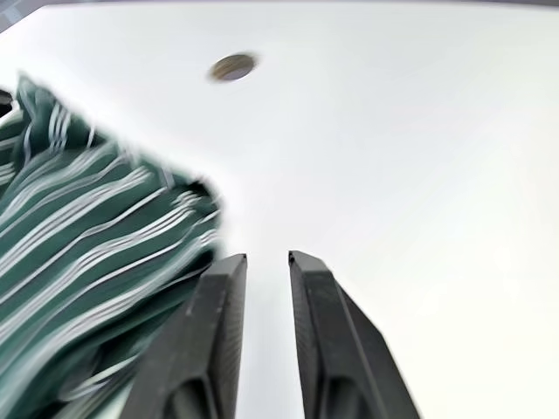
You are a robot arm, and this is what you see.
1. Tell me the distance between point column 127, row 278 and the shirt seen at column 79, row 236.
5 centimeters
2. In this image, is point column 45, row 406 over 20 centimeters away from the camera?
nope
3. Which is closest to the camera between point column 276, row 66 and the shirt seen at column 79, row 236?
the shirt seen at column 79, row 236
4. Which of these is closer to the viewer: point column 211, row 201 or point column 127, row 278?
point column 127, row 278
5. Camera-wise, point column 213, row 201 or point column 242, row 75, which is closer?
point column 213, row 201
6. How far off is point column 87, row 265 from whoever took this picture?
15 centimeters
